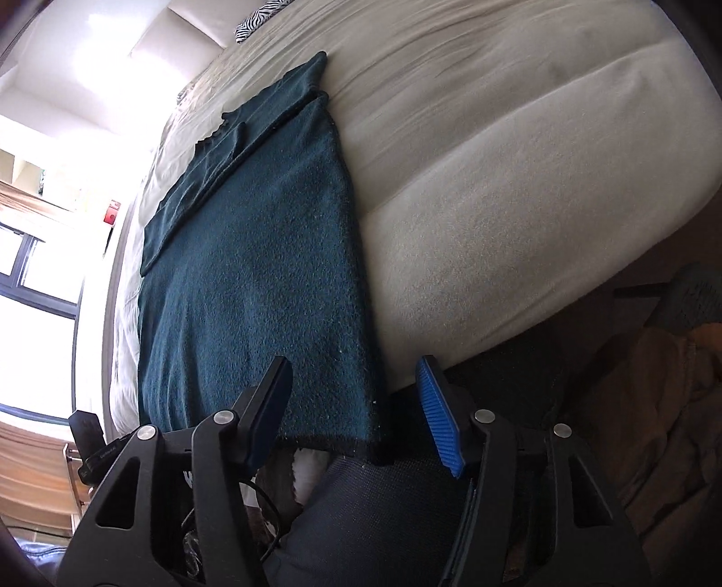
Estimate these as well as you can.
Of point (588, 180) and point (172, 207), the more remote from the camera is point (172, 207).
Relative to the camera, point (181, 92) sits at a depth of 1326 mm.
Along the camera's viewing axis, point (228, 102) is 463 mm out.
Between point (256, 407) and point (187, 86), the greater distance from the camera belongs to point (187, 86).
Along the camera's viewing axis, point (162, 179) is 599 mm out.
